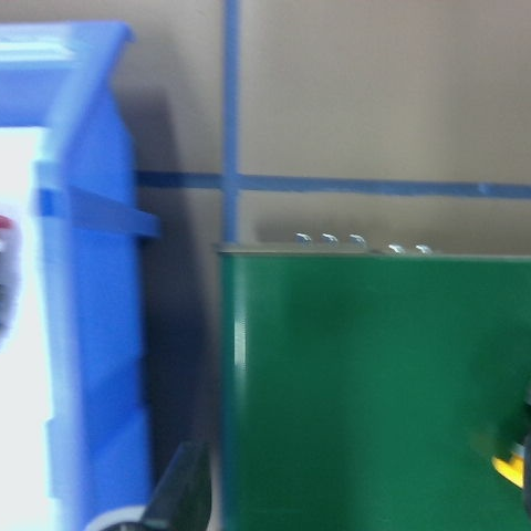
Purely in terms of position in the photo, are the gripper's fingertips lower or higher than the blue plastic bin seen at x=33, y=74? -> lower
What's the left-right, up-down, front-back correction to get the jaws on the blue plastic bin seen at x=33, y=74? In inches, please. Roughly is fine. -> left: 6 inches, up: 6 inches, forward: 4 inches
